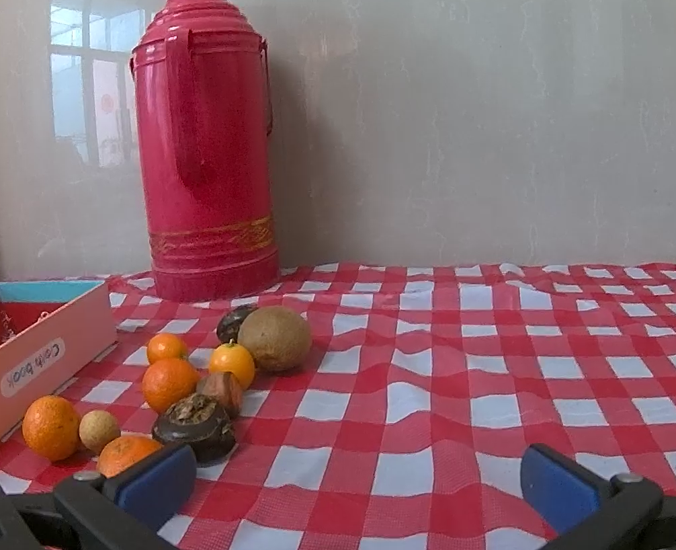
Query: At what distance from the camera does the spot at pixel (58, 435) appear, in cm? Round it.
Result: 24
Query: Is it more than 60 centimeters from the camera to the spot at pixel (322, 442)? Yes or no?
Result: no
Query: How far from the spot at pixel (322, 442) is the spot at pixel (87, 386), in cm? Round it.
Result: 20
